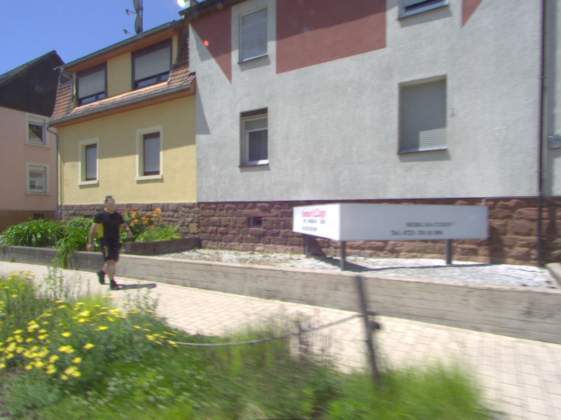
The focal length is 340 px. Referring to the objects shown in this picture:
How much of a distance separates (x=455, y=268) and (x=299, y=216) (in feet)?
11.3

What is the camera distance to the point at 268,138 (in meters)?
9.13

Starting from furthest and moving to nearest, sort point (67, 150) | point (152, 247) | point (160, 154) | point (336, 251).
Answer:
point (67, 150), point (160, 154), point (152, 247), point (336, 251)

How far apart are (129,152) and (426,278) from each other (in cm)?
1082

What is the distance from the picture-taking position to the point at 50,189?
2189cm

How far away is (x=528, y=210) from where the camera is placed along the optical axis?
6193 mm

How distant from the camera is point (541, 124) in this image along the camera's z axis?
19.7 ft

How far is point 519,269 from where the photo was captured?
19.8ft

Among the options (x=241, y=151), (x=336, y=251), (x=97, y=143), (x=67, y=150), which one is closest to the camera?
(x=336, y=251)

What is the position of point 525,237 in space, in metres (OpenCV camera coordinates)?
(4.48, 0.48, 6.22)

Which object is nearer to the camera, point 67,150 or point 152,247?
point 152,247

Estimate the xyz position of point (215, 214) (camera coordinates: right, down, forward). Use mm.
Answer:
(-1926, 128, 10171)

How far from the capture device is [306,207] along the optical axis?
8.56 metres

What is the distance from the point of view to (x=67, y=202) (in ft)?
47.6

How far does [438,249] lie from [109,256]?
6.52 m

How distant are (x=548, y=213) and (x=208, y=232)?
812 cm

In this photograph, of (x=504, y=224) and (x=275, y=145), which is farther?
(x=275, y=145)

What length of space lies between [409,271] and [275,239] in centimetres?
406

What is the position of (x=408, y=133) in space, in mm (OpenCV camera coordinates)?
(2790, -1596, 7488)

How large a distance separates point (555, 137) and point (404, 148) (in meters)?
2.62

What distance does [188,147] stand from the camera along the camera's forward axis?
10.8 meters

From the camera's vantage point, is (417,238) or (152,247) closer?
(417,238)

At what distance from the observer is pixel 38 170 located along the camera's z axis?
844 inches
